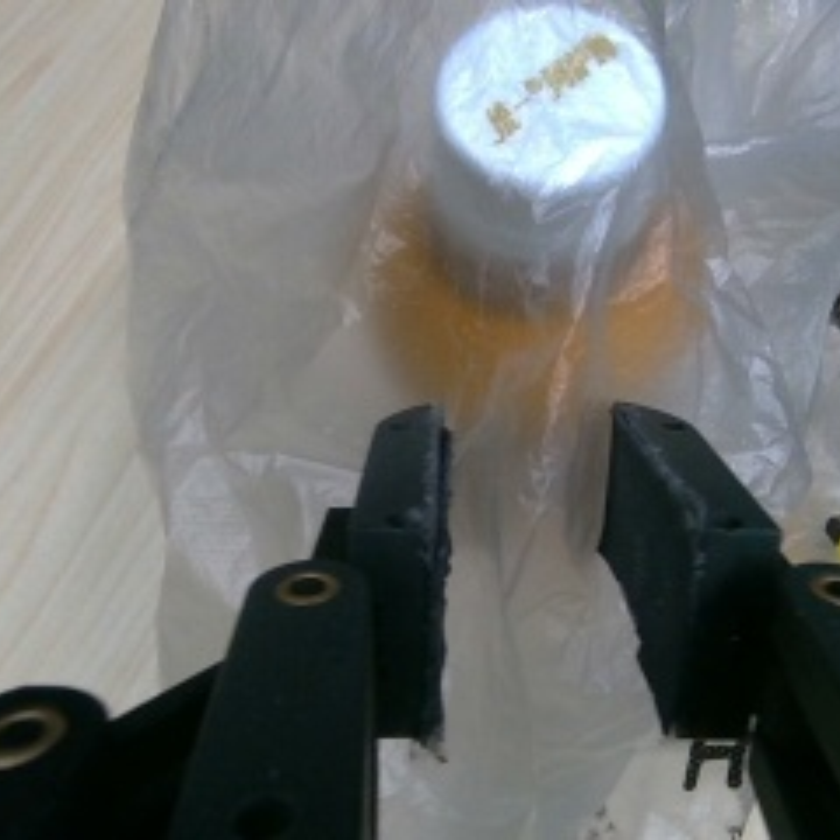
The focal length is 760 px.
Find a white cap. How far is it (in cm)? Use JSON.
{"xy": [551, 110], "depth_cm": 9.3}
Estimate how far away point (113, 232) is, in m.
0.285
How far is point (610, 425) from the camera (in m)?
0.105
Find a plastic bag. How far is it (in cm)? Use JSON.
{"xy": [638, 264], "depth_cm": 11.6}
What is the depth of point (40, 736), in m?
0.057
